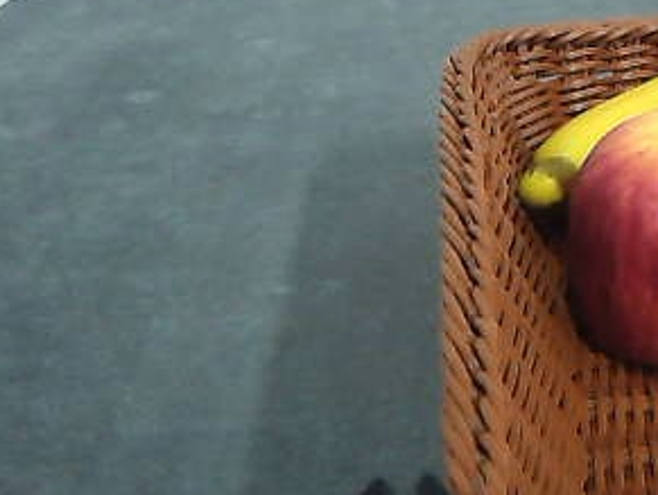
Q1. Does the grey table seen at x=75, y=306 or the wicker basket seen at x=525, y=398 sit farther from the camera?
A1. grey table

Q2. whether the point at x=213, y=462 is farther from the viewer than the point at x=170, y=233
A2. No

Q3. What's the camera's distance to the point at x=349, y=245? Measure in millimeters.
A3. 393

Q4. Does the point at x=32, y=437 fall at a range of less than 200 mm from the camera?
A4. No

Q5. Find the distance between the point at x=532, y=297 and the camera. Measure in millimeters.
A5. 287

